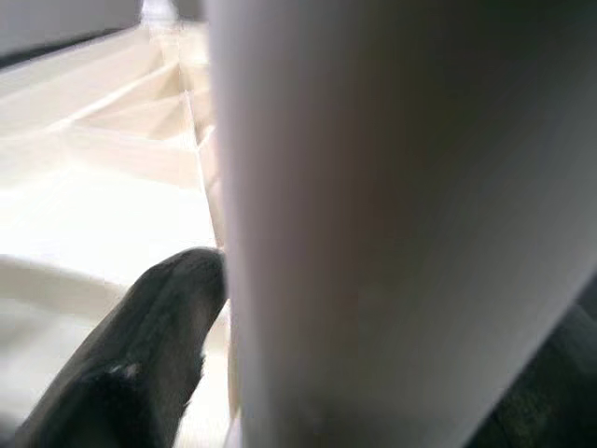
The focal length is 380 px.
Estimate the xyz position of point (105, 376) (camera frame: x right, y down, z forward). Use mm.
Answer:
(-28, 23, 55)

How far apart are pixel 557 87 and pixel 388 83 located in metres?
0.017

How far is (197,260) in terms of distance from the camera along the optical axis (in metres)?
0.082

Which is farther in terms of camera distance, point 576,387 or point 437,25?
point 576,387

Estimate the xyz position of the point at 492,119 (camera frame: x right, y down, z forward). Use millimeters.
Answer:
(21, -11, 40)

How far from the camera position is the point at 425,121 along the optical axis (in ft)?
0.131

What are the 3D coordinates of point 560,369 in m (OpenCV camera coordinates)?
(0.041, 0.023, 0.059)

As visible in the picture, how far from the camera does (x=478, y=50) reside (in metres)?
0.037

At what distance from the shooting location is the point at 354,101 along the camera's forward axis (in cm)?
4.1

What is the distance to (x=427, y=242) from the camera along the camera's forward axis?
4.7 centimetres

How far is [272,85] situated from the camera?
43 millimetres

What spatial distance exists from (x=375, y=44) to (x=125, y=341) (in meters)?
0.055

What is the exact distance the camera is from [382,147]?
0.138 ft

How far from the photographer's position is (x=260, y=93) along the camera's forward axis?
4.4cm

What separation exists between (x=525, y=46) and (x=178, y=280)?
0.064 m

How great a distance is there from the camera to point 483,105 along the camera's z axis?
0.130ft

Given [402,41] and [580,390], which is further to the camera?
[580,390]
